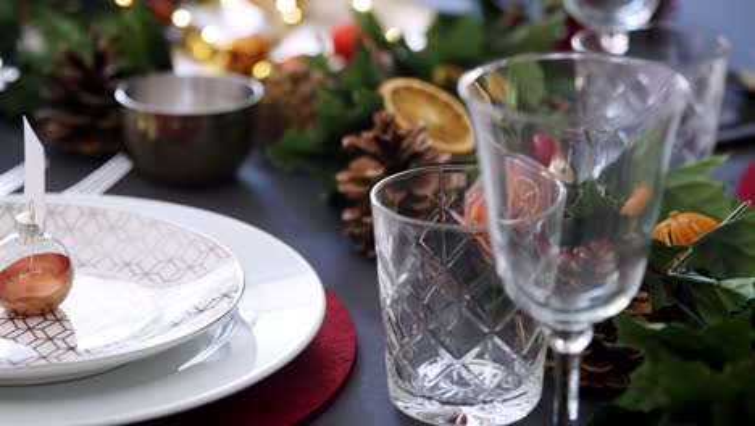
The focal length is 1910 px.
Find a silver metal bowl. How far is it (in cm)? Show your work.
Position in the image: (187, 125)
Opposite edges: (123, 126), (250, 125)
Size in the image = sqrt((250 - 123)^2 + (126 - 125)^2) = 127 px
True size ≈ 7.3 cm
Distance from the camera = focal length * true size / size in the image = 1910 * 7.3 / 127 = 109.8 cm
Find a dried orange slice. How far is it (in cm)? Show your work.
Position in the image: (429, 113)
Opposite edges: (383, 83), (473, 144)
Size in the image = sqrt((473 - 383)^2 + (144 - 83)^2) = 109 px
True size ≈ 6.1 cm
Distance from the camera = focal length * true size / size in the image = 1910 * 6.1 / 109 = 106.9 cm
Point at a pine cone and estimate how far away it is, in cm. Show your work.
Position in the image: (376, 167)
Opposite edges: (344, 233), (402, 129)
Size in the image = sqrt((402 - 344)^2 + (233 - 129)^2) = 119 px
True size ≈ 6.2 cm
Distance from the camera = focal length * true size / size in the image = 1910 * 6.2 / 119 = 99.5 cm
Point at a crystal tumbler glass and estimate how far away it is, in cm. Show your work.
Position in the image: (692, 66)
Opposite edges: (646, 28), (715, 144)
Size in the image = sqrt((715 - 646)^2 + (144 - 28)^2) = 135 px
True size ≈ 7.6 cm
Distance from the camera = focal length * true size / size in the image = 1910 * 7.6 / 135 = 107.5 cm
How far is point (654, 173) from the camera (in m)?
0.736
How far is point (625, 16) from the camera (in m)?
1.147
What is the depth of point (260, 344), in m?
0.856
